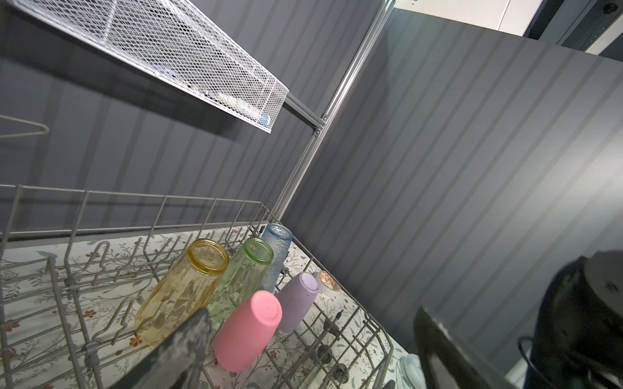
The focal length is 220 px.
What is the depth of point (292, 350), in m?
0.483
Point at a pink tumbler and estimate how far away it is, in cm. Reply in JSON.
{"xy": [245, 334], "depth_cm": 32.7}
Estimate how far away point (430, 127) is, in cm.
73.4
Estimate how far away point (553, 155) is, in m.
0.592
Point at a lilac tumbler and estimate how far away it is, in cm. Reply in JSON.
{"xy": [297, 295], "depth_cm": 44.4}
